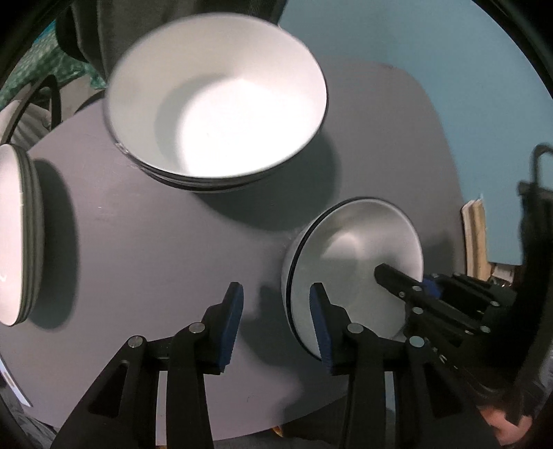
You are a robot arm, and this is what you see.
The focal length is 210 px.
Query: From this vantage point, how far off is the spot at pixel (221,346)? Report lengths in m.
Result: ~0.070 metres
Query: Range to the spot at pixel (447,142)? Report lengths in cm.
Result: ~25.2 centimetres
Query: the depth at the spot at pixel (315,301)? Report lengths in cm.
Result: ~10.2 centimetres
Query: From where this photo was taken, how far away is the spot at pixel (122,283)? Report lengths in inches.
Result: ~6.0 inches
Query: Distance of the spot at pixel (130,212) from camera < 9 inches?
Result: Yes
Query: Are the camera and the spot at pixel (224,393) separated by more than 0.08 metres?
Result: Yes
